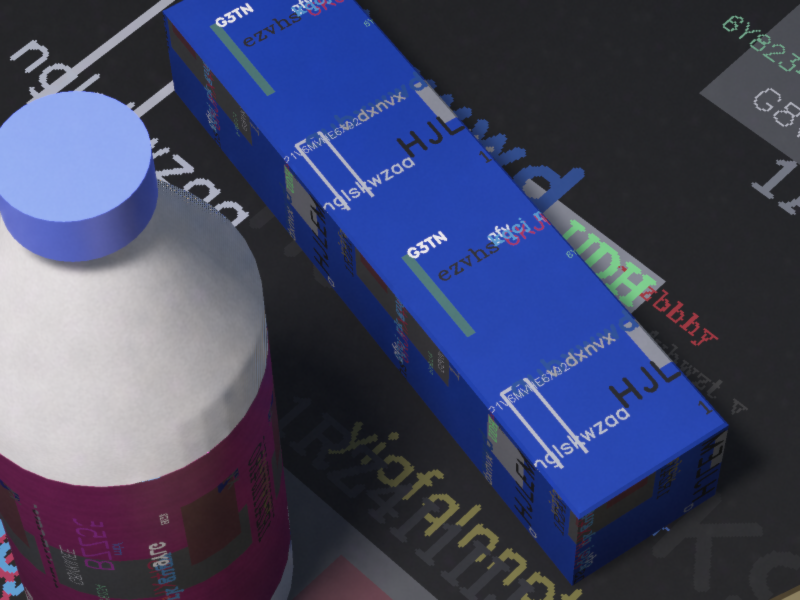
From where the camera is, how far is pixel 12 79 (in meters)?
0.67

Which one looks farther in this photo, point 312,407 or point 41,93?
point 41,93

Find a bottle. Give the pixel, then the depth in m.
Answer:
[130,374], 0.466 m

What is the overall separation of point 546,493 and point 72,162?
0.550 feet

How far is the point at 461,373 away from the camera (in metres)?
0.57

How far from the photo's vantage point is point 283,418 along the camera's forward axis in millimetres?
610

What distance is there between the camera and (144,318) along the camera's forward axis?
46.2cm

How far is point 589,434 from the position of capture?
56.5 cm

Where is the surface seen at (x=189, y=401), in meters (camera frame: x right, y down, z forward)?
(-0.041, 0.020, 0.473)

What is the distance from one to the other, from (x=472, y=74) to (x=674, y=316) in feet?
0.31

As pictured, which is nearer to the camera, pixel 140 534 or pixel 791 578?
pixel 140 534

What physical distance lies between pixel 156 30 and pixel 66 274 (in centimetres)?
23.6

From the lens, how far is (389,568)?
23.09 inches

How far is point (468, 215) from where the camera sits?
0.60 meters

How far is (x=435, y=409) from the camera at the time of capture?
1.989ft

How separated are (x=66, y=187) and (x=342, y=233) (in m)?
0.16

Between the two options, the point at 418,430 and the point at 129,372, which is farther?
the point at 418,430

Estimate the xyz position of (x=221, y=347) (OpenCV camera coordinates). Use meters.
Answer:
(-0.035, 0.009, 0.476)
